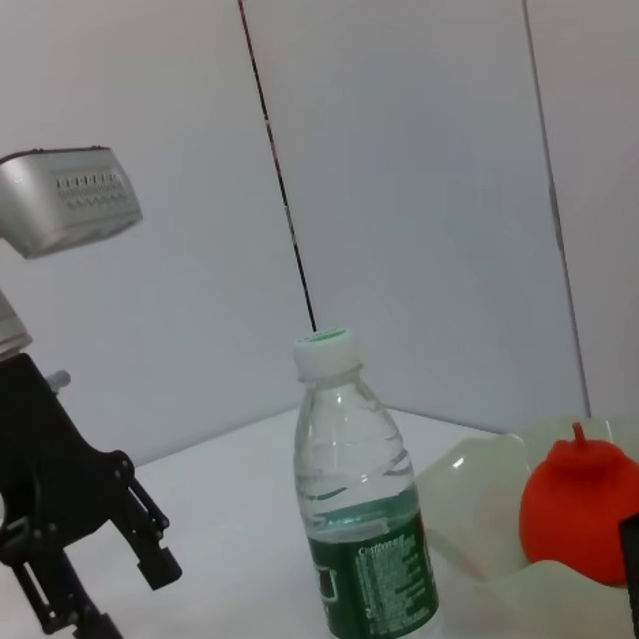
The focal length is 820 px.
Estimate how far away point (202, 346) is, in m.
0.90
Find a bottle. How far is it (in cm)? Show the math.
Location: (352, 463)
Endpoints: (300, 508), (415, 485)
Span in pixels = sqrt((415 - 300)**2 + (508 - 485)**2) = 117 px
Real span ~ 5.8 cm
Depth = focal length * real span / span in pixels = 820 * 5.8 / 117 = 40.6 cm
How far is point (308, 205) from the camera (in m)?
0.90
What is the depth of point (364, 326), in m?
0.88
